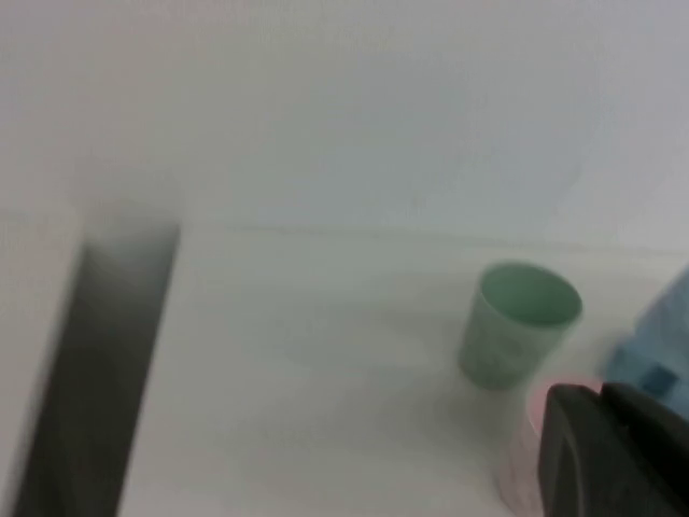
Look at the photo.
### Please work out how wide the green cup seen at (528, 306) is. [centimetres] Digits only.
6.6

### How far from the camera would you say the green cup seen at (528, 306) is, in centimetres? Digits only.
52.9

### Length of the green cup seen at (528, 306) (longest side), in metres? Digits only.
0.107

